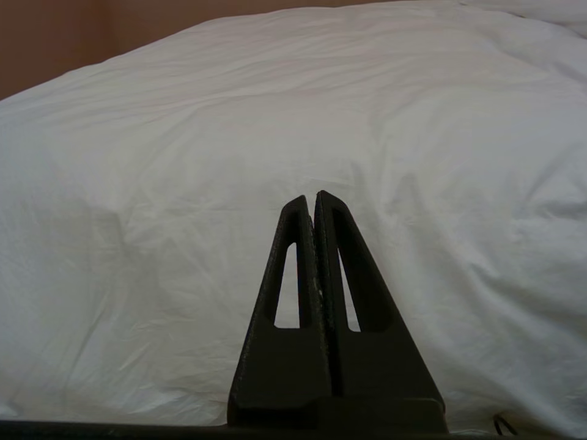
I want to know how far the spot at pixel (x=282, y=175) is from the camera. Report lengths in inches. Close to 18.3 inches.
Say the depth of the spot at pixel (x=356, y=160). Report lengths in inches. 18.3 inches from the camera.
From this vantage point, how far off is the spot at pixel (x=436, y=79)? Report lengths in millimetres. Roughly 639 millimetres.
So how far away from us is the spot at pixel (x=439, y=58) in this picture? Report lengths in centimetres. Approximately 78.2 centimetres.
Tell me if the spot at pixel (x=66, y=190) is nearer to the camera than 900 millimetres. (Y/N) Y
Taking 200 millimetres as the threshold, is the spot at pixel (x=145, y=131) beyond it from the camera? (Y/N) Y
